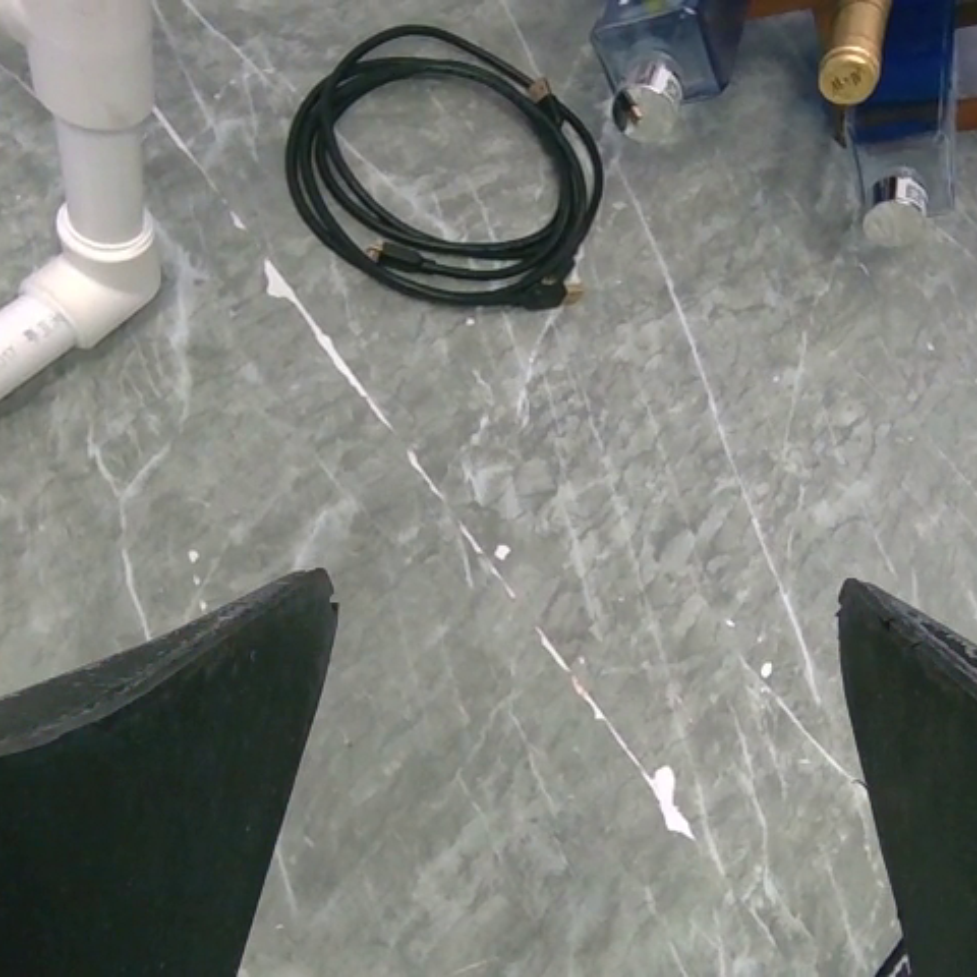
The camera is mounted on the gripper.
Which side edge of the image is the silver cap seen at (648, 100) not close to, left or right? Answer: Left
Rotating the image by a half turn, which half holds the silver cap seen at (648, 100), left or right? Answer: Left
